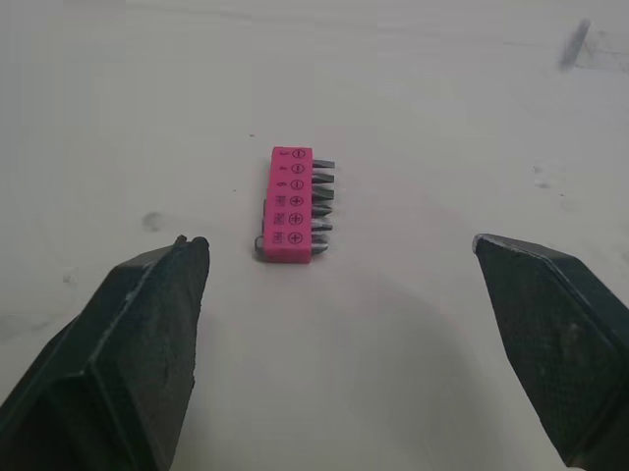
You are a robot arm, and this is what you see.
Q: In this picture, how far from the camera is the pink bit holder? Reply in plain English.
A: The camera sees the pink bit holder at a depth of 136 mm.
Q: How wide is the pink bit holder where the fingers would close on it? Reply in plain English.
A: Width-wise, the pink bit holder comes in at 25 mm.
